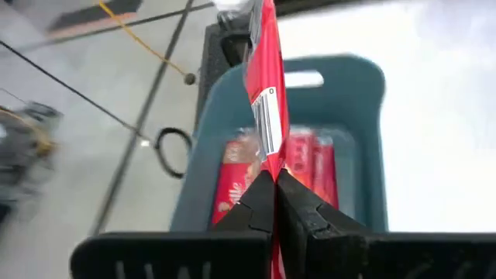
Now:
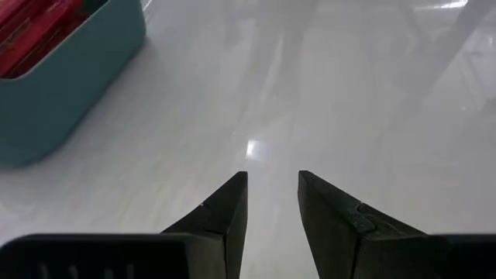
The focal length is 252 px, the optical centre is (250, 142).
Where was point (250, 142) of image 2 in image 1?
out of view
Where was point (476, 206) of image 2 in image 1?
out of view
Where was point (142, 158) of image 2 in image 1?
out of view
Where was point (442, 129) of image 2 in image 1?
out of view
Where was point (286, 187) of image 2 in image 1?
out of view
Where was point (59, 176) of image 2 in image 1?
out of view
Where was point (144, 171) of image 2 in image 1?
out of view
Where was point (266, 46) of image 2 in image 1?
out of view
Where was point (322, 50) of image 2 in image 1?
out of view
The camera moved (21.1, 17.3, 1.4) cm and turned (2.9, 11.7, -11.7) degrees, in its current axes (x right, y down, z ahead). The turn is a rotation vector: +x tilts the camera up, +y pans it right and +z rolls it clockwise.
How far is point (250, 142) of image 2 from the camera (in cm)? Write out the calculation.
Match in image 1: out of view, so can't triangulate
Depth ≈ 24.2 cm
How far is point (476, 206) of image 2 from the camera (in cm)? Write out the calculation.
Match in image 1: out of view, so can't triangulate
Depth ≈ 20.2 cm
